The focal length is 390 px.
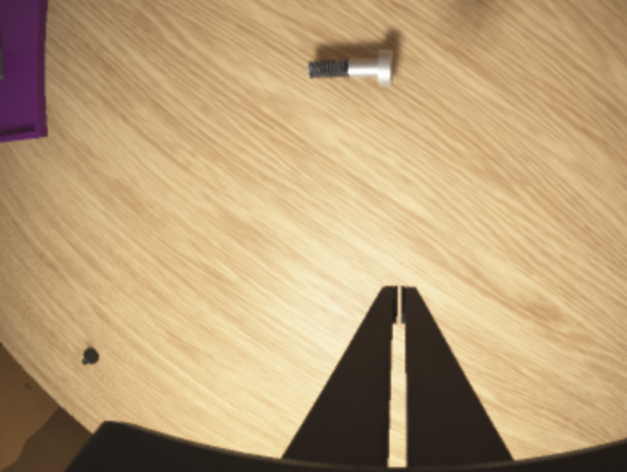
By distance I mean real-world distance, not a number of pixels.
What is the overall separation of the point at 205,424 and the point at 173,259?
0.203 meters

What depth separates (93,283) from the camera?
35.6 centimetres

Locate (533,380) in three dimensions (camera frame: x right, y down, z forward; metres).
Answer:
(0.183, 0.133, 0.280)

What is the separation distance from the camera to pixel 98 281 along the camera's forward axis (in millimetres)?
353

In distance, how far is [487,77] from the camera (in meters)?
0.210

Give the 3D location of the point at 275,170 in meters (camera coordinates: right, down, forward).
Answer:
(-0.027, -0.045, 0.266)

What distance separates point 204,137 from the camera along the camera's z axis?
271 millimetres

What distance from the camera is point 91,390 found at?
43.5cm

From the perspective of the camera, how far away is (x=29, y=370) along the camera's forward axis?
0.480m

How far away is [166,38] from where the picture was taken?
0.252 m

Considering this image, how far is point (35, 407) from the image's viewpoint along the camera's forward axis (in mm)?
519

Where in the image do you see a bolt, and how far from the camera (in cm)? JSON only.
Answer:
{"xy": [356, 67], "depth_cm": 21.3}

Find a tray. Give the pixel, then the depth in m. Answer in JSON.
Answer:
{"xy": [19, 47], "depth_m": 0.289}
